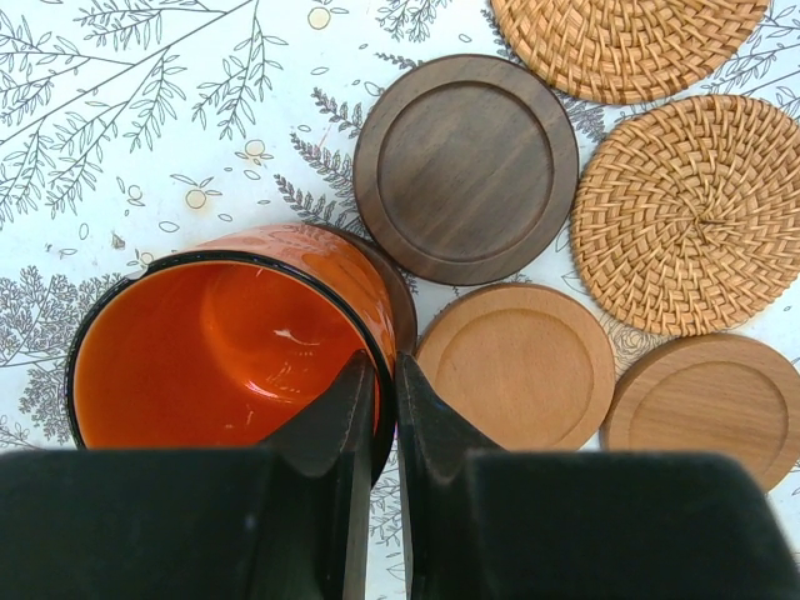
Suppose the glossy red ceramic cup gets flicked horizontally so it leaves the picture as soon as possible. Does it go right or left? Left.
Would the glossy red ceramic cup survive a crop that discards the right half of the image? Yes.
